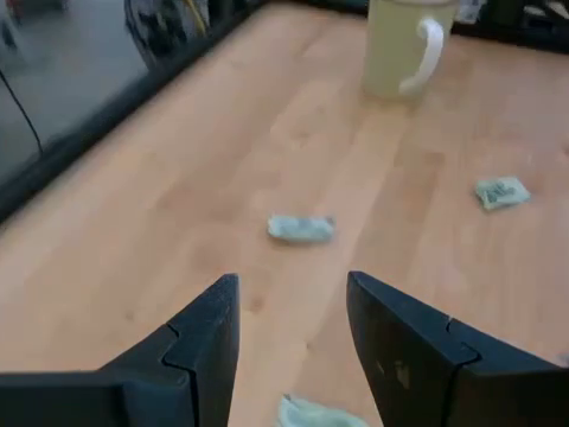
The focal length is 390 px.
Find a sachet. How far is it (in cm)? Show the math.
Position in the image: (300, 228)
Edge pixels: (267, 228), (334, 230)
Size in the image = √((334 − 267)² + (230 − 228)²) = 67 px
Physical size ≈ 6.0 cm
Depth = focal length × physical size ÷ size in the image = 390 × 6.0 ÷ 67 = 34.9 cm
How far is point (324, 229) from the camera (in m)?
0.34
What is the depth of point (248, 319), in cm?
29.2
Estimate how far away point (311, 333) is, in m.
0.28
